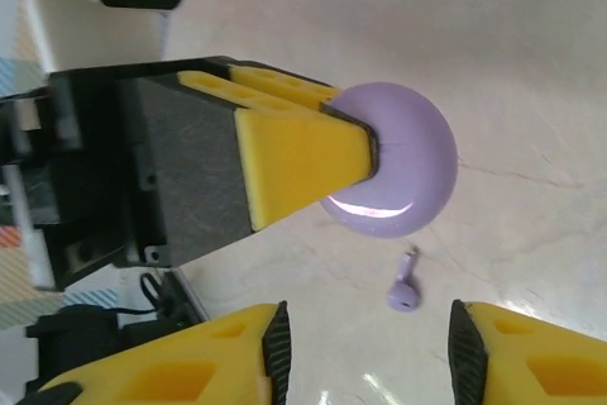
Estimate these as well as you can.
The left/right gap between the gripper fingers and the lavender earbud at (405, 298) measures 2.1 centimetres to the right.
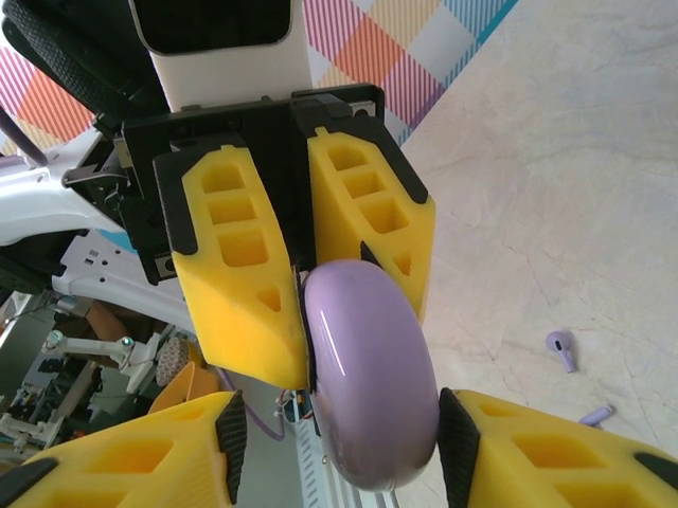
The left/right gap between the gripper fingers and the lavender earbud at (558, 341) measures 16.7 centimetres to the right.
